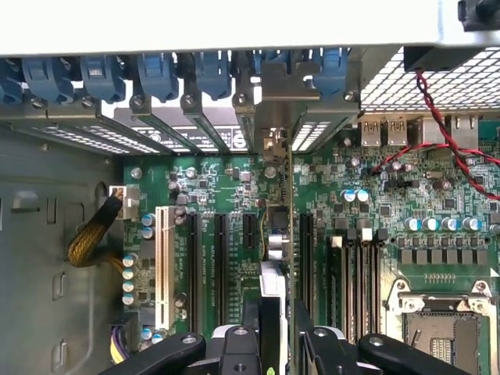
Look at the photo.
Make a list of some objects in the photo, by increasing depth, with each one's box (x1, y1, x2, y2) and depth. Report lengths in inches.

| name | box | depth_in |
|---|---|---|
| blue plastic clip | [312, 48, 348, 98] | 4.2 |
| blue plastic clip | [195, 52, 232, 101] | 4.2 |
| blue plastic clip | [137, 53, 179, 103] | 4.2 |
| blue plastic clip | [22, 57, 74, 104] | 4.2 |
| blue plastic clip | [80, 55, 126, 104] | 4.2 |
| red and black wire | [372, 71, 500, 200] | 4.3 |
| green motherboard | [124, 143, 500, 374] | 8.5 |

